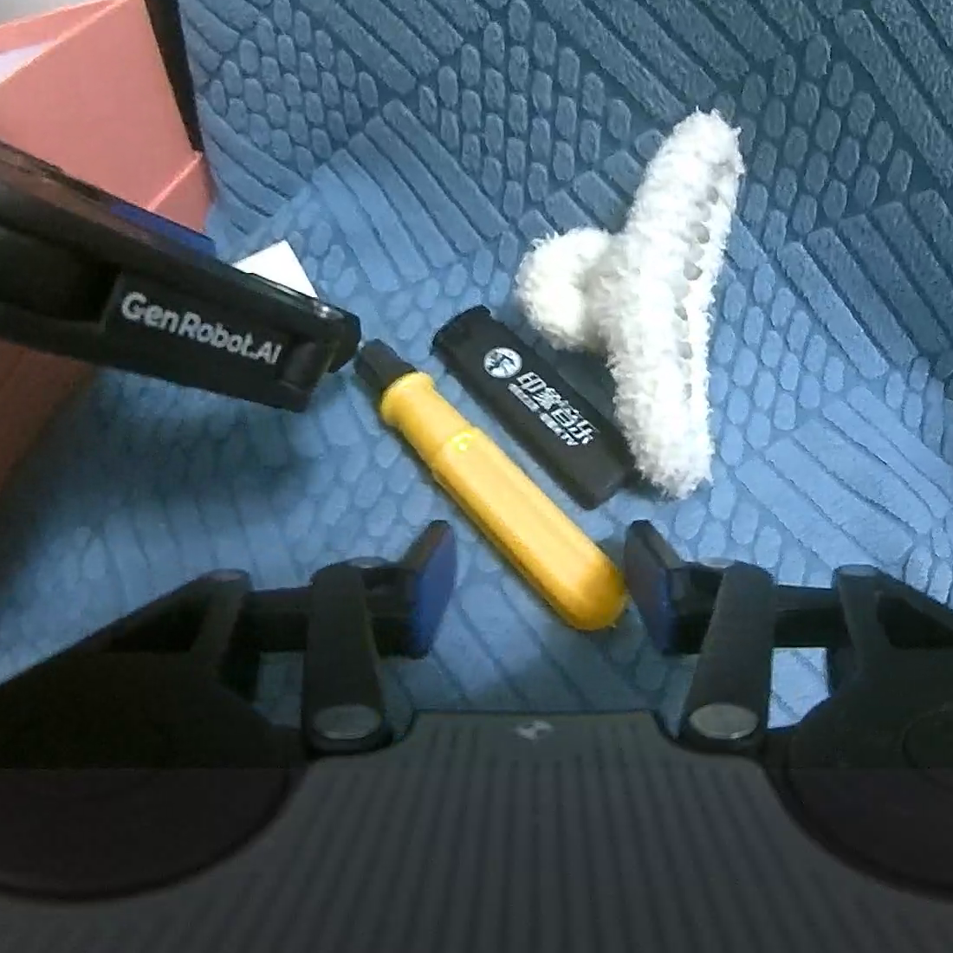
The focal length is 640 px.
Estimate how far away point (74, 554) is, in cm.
16.4
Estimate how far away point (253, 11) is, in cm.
17.2
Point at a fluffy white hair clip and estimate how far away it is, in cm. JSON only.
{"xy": [630, 294], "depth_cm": 16.1}
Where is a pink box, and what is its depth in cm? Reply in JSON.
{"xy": [91, 102], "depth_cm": 17.2}
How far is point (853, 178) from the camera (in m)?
0.144
